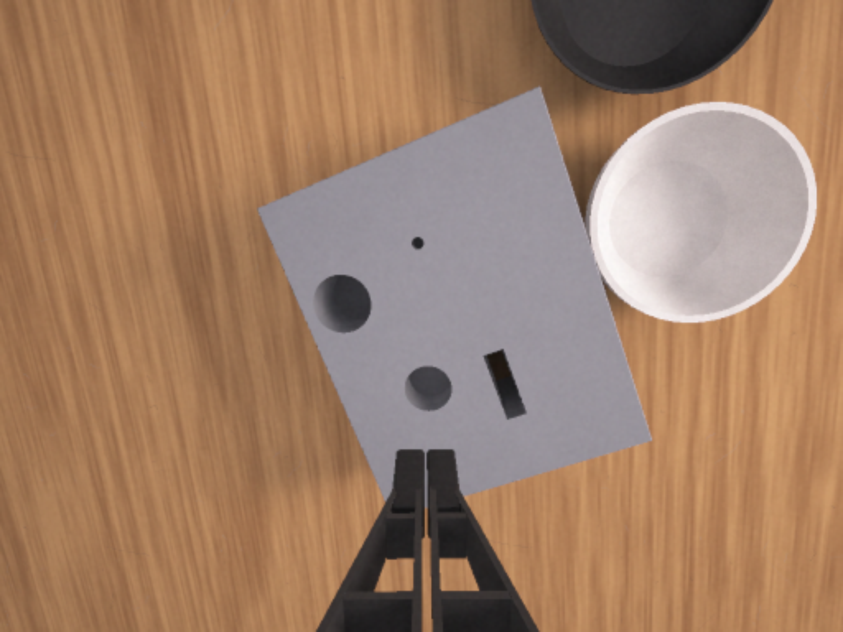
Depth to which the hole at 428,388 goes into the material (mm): 16 millimeters
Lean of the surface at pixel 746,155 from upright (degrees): 33 deg
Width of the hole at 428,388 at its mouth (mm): 19 millimeters
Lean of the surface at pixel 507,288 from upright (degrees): 90 deg
